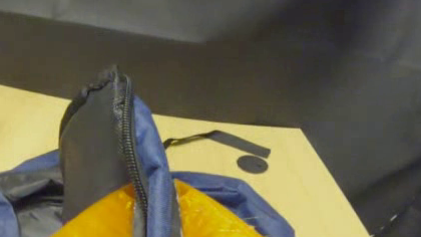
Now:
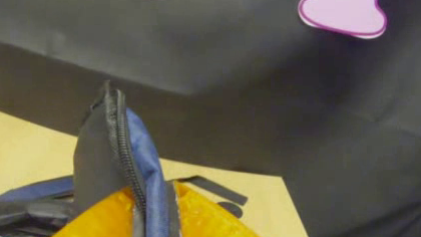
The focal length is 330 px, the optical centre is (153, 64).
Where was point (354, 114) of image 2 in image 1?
[366, 55]
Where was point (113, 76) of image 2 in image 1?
[122, 33]
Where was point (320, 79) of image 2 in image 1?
[329, 20]
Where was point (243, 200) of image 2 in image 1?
[265, 152]
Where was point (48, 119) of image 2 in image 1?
[59, 85]
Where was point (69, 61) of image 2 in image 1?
[76, 23]
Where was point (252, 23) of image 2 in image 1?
out of view
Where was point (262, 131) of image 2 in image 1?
[277, 77]
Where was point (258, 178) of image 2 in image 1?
[277, 130]
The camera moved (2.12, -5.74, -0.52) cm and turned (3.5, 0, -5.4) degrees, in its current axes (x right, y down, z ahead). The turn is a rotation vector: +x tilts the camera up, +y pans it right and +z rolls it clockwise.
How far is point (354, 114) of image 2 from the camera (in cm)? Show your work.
Match in image 1: (366, 55)
Lens distortion: too large to triangulate
Estimated depth ≈ 52.7 cm
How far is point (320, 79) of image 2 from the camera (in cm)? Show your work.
Match in image 1: (329, 20)
Lens distortion: too large to triangulate
Estimated depth ≈ 52.5 cm
